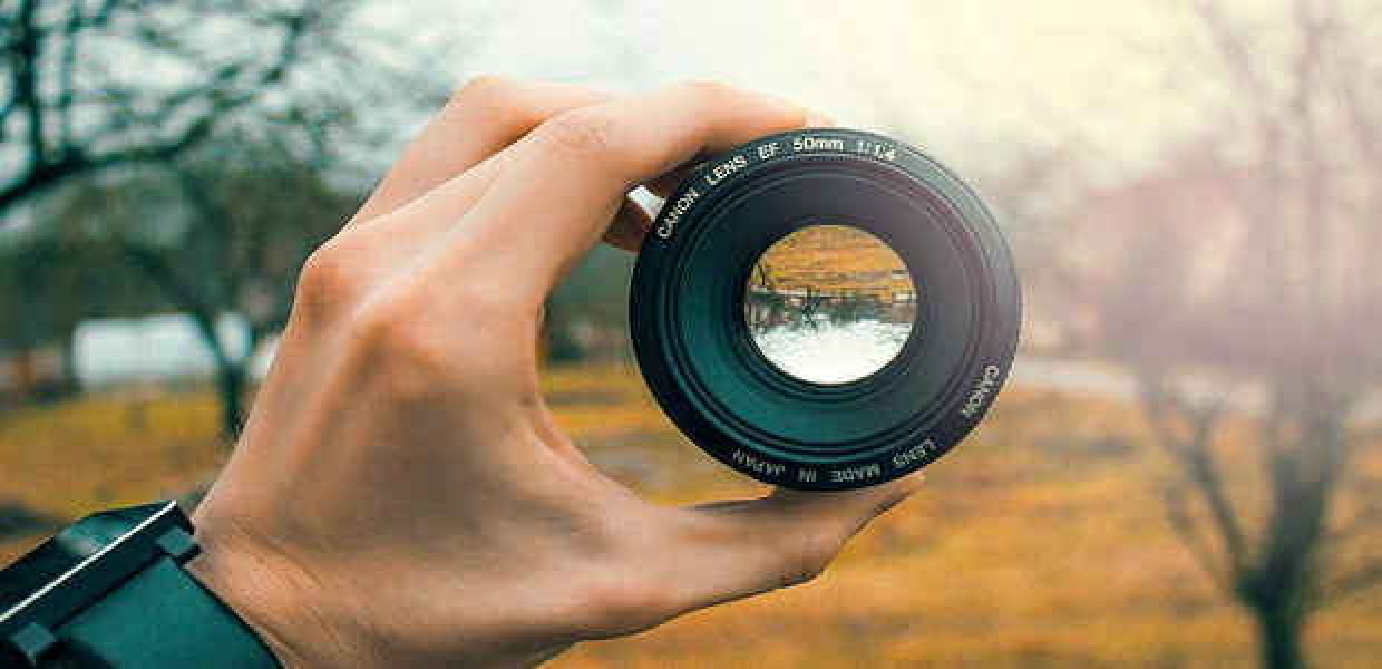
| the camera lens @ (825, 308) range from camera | 36.3 cm |
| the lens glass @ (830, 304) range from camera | 36.3 cm |
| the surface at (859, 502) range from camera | 34.2 cm |
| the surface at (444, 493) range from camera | 30.4 cm |
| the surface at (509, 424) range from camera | 30.1 cm |
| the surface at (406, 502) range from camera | 30.5 cm |
